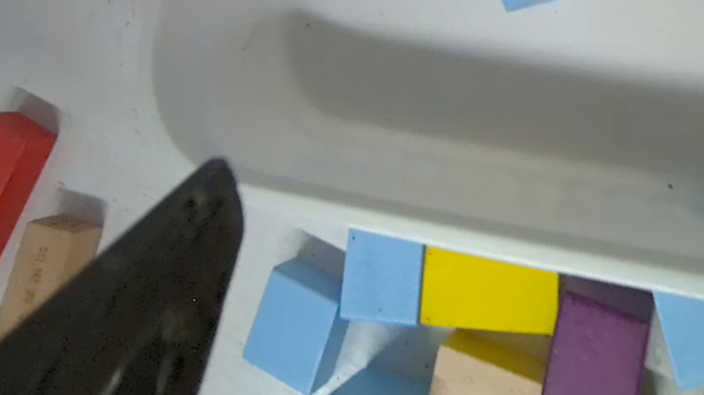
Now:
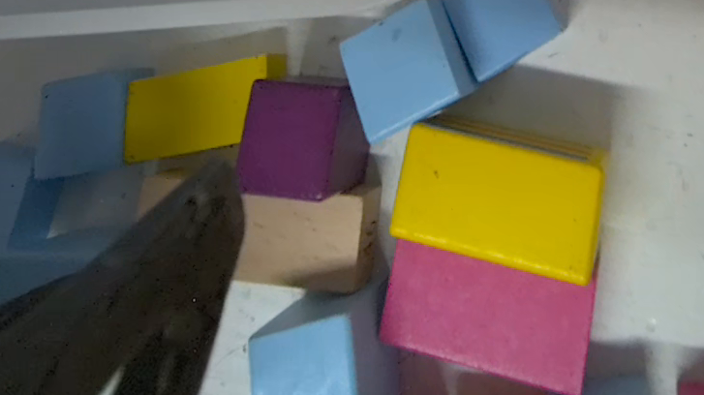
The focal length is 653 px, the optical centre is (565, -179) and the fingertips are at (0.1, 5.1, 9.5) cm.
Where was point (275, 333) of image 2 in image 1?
out of view
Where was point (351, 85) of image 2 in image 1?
[657, 318]
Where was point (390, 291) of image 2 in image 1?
out of view
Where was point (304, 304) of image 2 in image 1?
out of view
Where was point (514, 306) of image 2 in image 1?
out of view
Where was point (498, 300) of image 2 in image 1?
out of view
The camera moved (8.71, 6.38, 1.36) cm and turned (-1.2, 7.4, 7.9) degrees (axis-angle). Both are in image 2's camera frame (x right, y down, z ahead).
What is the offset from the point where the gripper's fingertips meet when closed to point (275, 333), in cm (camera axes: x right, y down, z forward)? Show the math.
Match in image 1: out of view, so can't triangulate
Depth by eye: about 17.8 cm
Right of the camera: about -7.9 cm
Down from the camera: about 13.0 cm
Offset = (right, down, depth) - fingertips = (-7.9, 13.0, 17.8) - (0.1, 5.1, 9.5) = (-8.0, 7.9, 8.3) cm
Is that point where the fingertips would close? no
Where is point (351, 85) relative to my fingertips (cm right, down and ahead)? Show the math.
Match in image 1: (657, 318)
Lens distortion: small
With the camera's turn undone = (657, 318) rotated by (1.2, -7.4, -7.9) degrees = (636, 278)
Shift in x = 636 - 351 = 285 px
Pixels from centre = 636 - 565 = 71 px
Depth = (focal length * move right - pixels from centre * move ahead) / shift = (653 * 8.71 - 71 * 1.36) / 285 = (5687.63 - 96.56) / 285 = 5591.07 / 285 = 19.6 cm
Right of the camera: about -6.5 cm
Down from the camera: about 7.4 cm
Offset = (right, down, depth) - fingertips = (-6.5, 7.4, 19.6) - (0.1, 5.1, 9.5) = (-6.6, 2.3, 10.1) cm
Is that point where the fingertips would close? no
